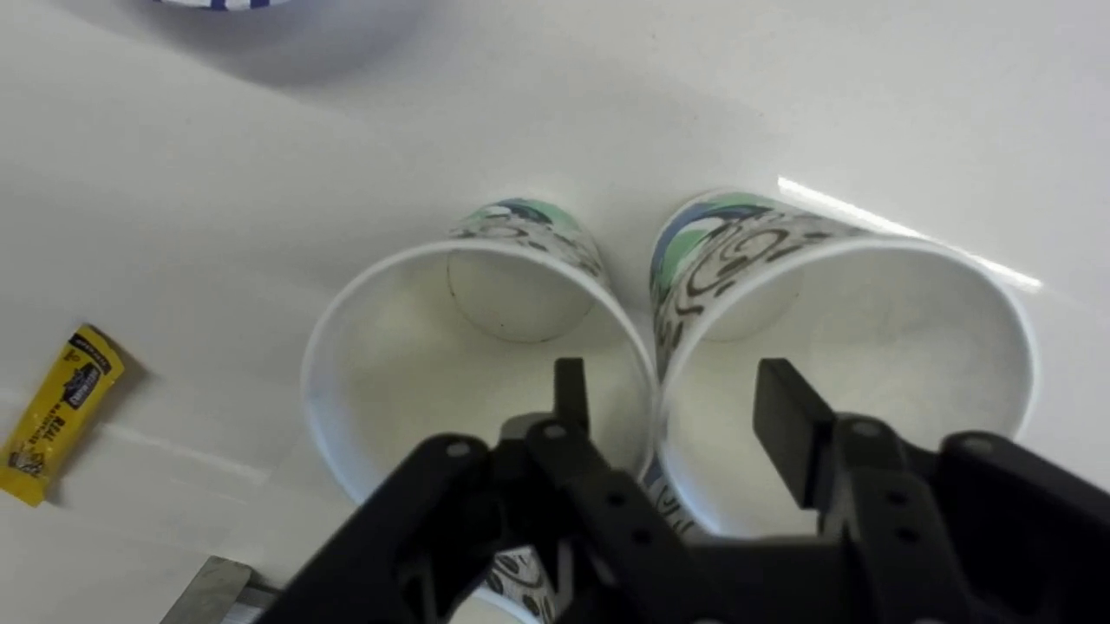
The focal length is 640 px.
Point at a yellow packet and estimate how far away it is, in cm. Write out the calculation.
Location: (87, 369)
Edge pixels: (33, 400), (81, 430)
Span in the image = sqrt((81 - 33)^2 + (430 - 400)^2) = 57 px
Actual span ≈ 2.6 cm
Distance = focal length * actual span / span in the image = 640 * 2.6 / 57 = 29.2 cm
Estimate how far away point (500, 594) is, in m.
0.187
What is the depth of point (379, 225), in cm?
25.2
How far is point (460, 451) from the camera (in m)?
0.116
